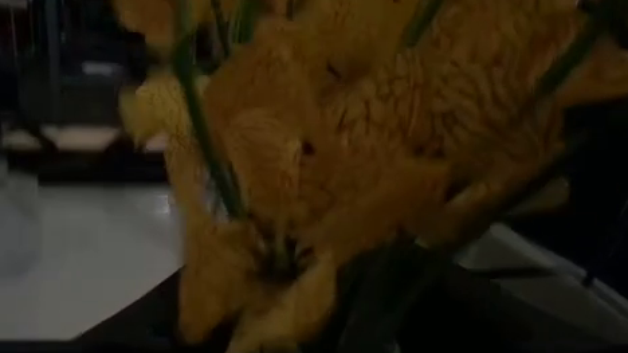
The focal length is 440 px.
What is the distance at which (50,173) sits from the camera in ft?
1.57

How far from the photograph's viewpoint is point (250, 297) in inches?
2.80

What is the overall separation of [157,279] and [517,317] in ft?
1.21

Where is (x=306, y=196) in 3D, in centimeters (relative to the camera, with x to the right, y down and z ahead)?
(-0.1, 0.3, 7.2)

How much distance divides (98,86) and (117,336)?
2796 millimetres

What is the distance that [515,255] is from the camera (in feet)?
7.18

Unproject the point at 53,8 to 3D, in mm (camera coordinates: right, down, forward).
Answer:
(-1329, -855, 2099)

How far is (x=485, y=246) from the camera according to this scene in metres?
2.22

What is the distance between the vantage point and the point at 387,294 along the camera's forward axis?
79mm

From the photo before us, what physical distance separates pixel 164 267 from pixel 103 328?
365 millimetres

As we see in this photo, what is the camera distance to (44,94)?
2.44 meters

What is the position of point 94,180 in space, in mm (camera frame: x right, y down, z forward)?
(-262, 5, 496)

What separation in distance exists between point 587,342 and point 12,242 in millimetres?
409

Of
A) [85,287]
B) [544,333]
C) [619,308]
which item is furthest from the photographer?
[619,308]

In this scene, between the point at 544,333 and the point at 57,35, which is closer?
the point at 544,333

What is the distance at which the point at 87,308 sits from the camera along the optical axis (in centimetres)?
33.6

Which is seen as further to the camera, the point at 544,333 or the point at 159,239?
the point at 159,239

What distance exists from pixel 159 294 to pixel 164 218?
42.7cm

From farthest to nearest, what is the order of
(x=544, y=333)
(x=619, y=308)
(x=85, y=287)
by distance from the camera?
(x=619, y=308) > (x=85, y=287) > (x=544, y=333)

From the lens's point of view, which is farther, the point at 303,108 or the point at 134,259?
the point at 134,259

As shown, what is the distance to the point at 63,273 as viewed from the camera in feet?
1.20

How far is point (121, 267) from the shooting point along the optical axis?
38.7 centimetres

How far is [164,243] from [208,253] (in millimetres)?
388
